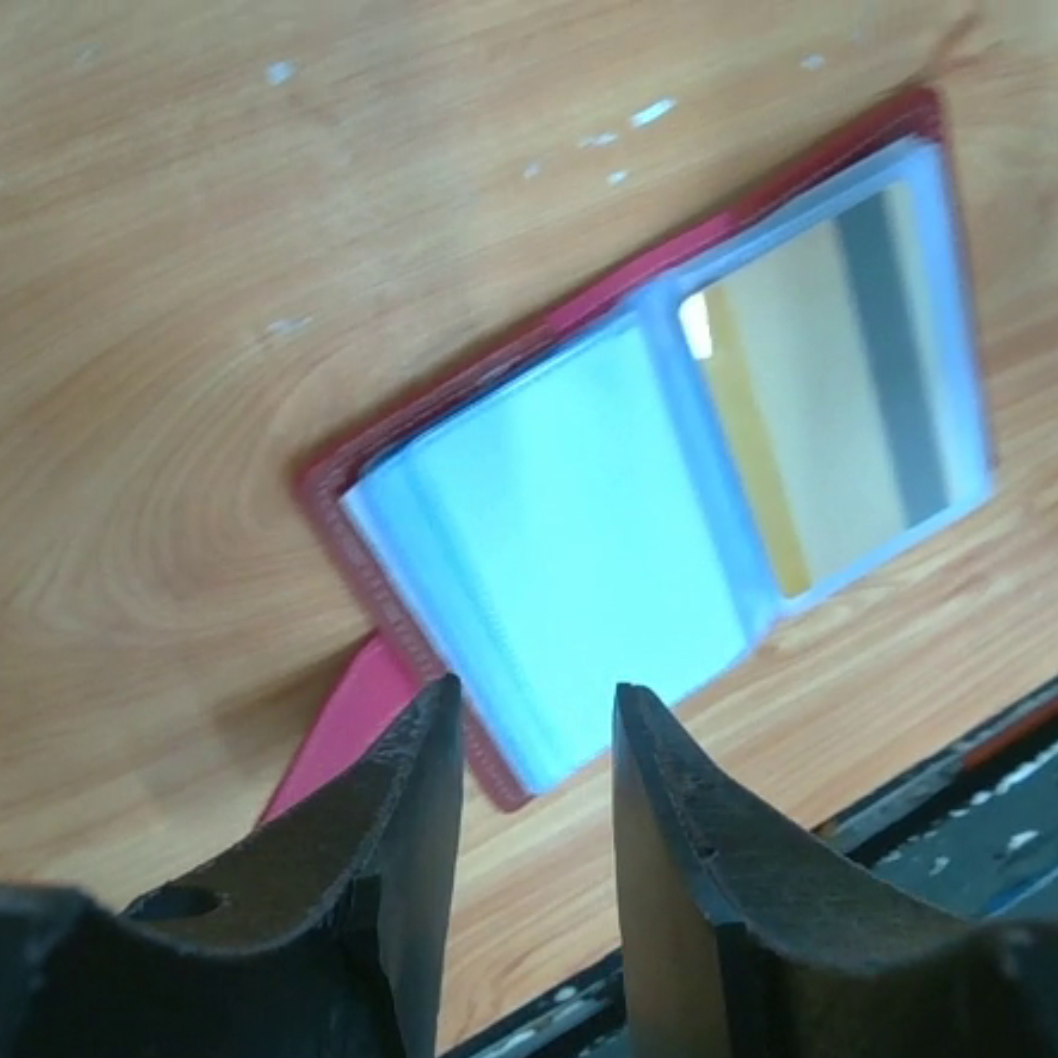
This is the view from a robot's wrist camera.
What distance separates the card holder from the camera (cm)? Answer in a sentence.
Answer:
The distance between the lens and the card holder is 22.1 centimetres.
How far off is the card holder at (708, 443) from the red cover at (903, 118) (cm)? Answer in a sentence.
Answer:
The distance separating the red cover at (903, 118) and the card holder at (708, 443) is roughly 8.0 centimetres.
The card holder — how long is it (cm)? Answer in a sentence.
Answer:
Based on the photo, the length of the card holder is estimated at 14.6 centimetres.
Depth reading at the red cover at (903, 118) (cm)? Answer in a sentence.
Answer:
The range from the camera to the red cover at (903, 118) is 21.8 centimetres.
